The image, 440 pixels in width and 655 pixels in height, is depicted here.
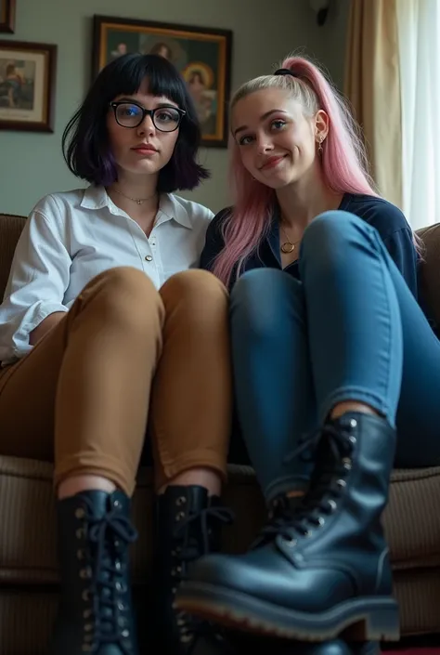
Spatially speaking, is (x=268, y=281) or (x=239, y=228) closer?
(x=268, y=281)

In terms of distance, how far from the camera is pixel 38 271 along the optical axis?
1.33 meters

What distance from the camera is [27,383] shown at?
101 cm

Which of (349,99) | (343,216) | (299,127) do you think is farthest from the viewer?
(349,99)

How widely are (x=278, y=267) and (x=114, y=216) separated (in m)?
0.34

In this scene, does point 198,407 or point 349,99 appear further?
point 349,99

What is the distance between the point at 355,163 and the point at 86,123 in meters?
0.55

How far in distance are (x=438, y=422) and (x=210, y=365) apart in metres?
0.32

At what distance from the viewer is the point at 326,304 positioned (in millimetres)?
881

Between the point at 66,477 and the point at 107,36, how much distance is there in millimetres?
2201

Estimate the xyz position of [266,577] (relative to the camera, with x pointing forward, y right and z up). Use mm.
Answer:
(709, 45, -242)

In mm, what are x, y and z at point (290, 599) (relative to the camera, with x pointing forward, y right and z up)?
(710, 68, -264)

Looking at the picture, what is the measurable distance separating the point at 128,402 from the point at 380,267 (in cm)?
36

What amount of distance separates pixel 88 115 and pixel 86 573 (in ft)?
3.21

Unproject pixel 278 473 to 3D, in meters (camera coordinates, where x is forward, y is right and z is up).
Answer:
(0.86, 0.07, -0.17)

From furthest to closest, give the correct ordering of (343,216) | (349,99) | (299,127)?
(349,99), (299,127), (343,216)

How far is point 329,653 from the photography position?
2.41 feet

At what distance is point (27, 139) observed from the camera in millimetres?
2600

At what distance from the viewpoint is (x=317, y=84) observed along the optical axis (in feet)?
4.81

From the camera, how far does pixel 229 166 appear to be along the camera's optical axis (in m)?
1.57

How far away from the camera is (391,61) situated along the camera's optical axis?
2.22 m

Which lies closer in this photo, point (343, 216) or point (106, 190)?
point (343, 216)

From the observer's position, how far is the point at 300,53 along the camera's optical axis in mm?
2826
